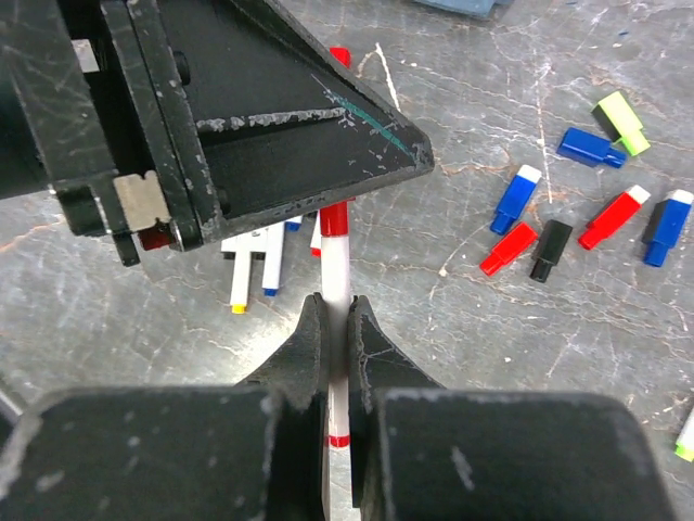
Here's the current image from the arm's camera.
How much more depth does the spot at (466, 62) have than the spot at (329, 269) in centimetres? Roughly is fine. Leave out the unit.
12
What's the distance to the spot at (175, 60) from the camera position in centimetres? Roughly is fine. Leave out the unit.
9
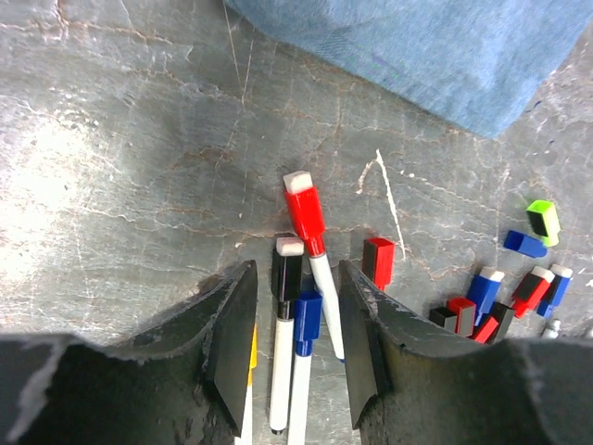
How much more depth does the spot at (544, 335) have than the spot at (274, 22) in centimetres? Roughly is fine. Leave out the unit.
17
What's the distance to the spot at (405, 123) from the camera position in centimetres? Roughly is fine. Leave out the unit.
19
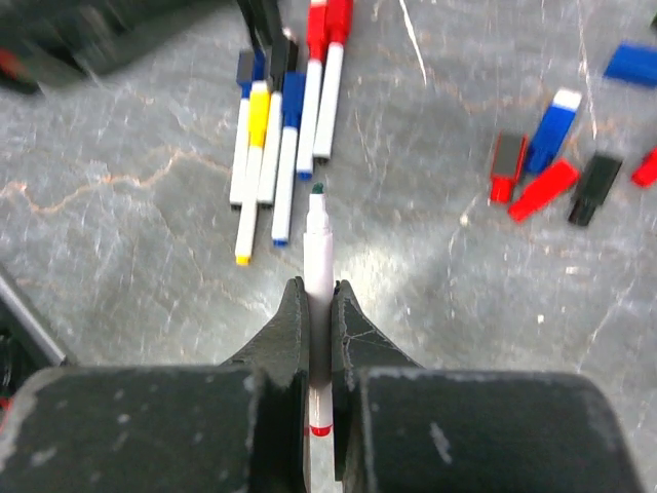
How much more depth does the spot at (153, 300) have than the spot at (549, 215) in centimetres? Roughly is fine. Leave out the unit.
8
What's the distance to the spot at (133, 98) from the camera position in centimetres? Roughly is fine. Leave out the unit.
30
